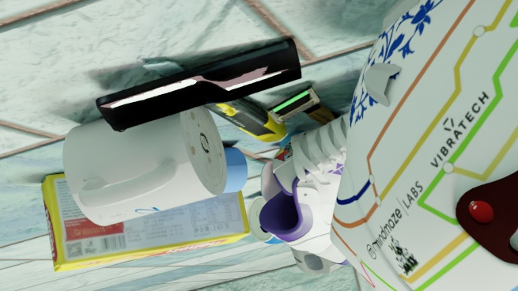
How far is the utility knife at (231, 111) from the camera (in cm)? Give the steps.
Edge pixels: (154, 58), (282, 139)
Real span parallel to the image plane ≈ 12.3 cm
Apparent span = √((282 − 154)² + (139 − 58)²) = 151 px
Focal length ≈ 730 px
Depth = focal length × real span / apparent span = 730 × 12.3 / 151 = 59.5 cm
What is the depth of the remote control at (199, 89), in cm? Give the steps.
Edge pixels: (103, 119), (298, 57)
Real span parallel to the image plane ≈ 14.4 cm
Apparent span = √((298 − 103)² + (119 − 57)²) = 205 px
Depth = focal length × real span / apparent span = 730 × 14.4 / 205 = 51.3 cm
